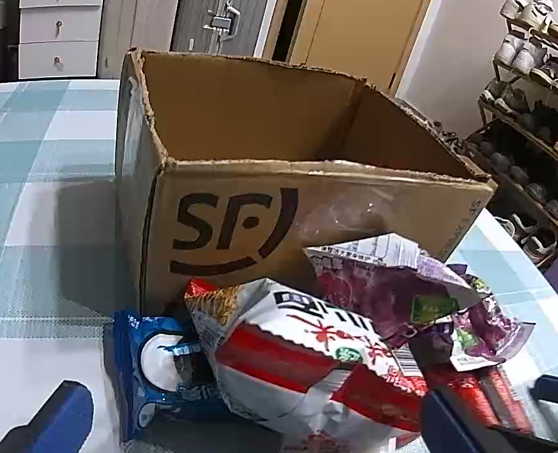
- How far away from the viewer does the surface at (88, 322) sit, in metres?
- 0.21 m.
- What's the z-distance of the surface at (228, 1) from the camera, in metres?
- 1.50 m.
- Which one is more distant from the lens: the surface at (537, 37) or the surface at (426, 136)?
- The surface at (537, 37).
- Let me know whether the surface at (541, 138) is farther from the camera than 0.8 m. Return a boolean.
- True
